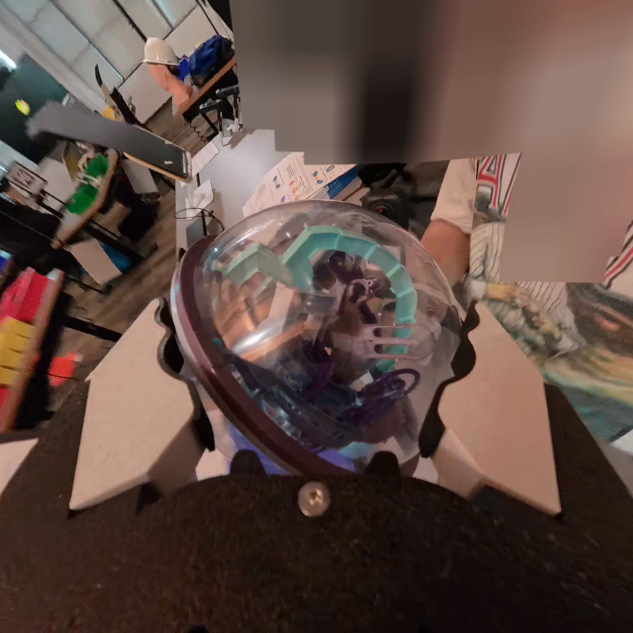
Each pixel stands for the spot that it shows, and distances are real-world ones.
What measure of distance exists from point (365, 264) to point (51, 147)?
7.183 metres

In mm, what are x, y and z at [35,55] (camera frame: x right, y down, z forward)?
(-5243, -4874, 4960)

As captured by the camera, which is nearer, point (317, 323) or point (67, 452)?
point (67, 452)

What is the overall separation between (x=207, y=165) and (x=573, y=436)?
173.4 cm

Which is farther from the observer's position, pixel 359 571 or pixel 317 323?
pixel 317 323

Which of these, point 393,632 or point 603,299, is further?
point 603,299

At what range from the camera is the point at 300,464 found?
0.090m

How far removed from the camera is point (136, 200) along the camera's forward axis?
364.9 cm

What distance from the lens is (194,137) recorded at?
438.4 centimetres

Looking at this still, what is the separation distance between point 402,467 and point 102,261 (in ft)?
12.471

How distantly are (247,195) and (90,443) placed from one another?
1149 millimetres

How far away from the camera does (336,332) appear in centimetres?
11.4

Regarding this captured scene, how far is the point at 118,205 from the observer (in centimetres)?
471.7

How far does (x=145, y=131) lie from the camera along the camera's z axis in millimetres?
1139

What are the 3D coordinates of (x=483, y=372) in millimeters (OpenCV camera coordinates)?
(52, 17, 83)

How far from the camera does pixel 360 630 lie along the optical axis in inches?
1.44

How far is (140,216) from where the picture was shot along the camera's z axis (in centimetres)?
346.3

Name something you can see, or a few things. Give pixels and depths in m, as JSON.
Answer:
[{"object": "grey table", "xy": [239, 171], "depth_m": 1.202}, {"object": "instruction sheet", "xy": [291, 181], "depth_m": 0.860}, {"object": "maze ball", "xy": [315, 328], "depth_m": 0.112}]
